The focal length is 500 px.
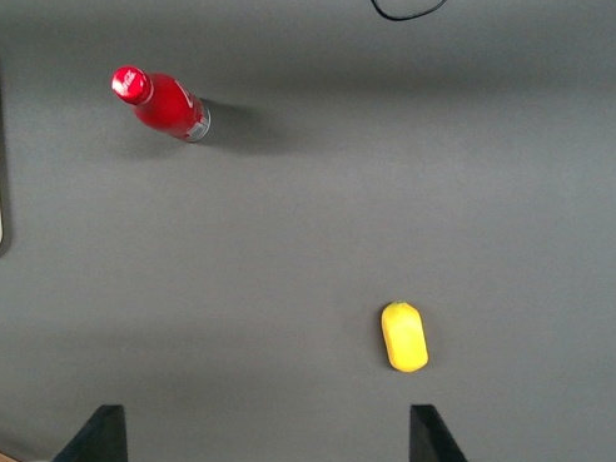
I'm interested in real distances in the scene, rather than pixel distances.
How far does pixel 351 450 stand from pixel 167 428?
23.1cm

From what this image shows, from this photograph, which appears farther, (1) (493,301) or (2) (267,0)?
(1) (493,301)

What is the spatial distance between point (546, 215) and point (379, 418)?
314mm

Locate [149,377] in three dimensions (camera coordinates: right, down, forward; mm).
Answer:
(-194, 180, 600)

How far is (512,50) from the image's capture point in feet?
1.881

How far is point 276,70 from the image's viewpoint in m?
0.567

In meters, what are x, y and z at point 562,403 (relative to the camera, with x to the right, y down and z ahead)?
(0.312, 0.212, 0.616)

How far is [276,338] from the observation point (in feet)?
1.960

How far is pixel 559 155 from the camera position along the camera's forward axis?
0.586 m

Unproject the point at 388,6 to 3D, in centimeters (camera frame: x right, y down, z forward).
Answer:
(8.9, -24.8, 56.3)

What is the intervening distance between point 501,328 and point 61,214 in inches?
21.19

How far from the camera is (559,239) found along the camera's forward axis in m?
0.595

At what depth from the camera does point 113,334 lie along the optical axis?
0.592 metres

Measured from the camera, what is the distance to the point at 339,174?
58.0 centimetres

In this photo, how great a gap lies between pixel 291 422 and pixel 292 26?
46.9cm

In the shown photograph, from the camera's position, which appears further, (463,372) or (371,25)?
(463,372)

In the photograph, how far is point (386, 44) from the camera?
1.863 ft

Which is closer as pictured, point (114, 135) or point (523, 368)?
point (114, 135)

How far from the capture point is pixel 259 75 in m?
0.568

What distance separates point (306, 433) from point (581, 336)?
0.355 meters

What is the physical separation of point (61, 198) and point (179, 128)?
0.651 ft
